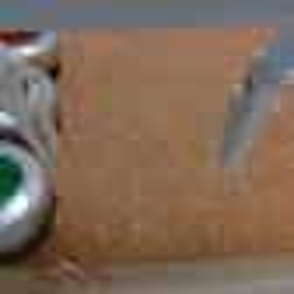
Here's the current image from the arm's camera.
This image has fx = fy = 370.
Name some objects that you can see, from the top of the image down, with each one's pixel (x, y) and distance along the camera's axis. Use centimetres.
1. silver round button: [43, 50], 30.3 cm
2. silver round button: [8, 131], 24.5 cm
3. silver round button: [26, 197], 21.4 cm

